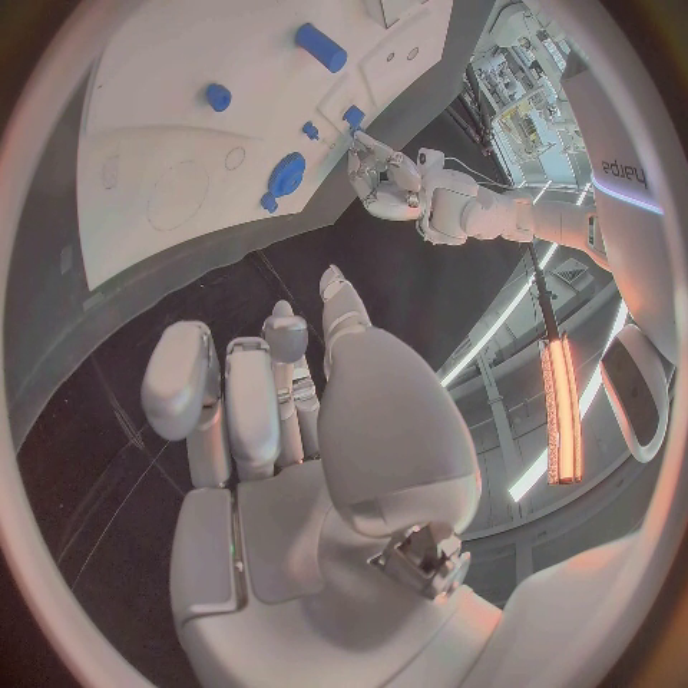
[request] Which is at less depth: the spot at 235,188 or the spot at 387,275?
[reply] The closer one is the spot at 235,188.
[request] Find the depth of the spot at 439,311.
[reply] Around 100.9 cm.
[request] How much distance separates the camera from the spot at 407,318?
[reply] The depth is 102.1 cm.
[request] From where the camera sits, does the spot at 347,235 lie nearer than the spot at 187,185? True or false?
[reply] False.
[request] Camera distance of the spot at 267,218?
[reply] The spot at 267,218 sits about 32.1 cm away.
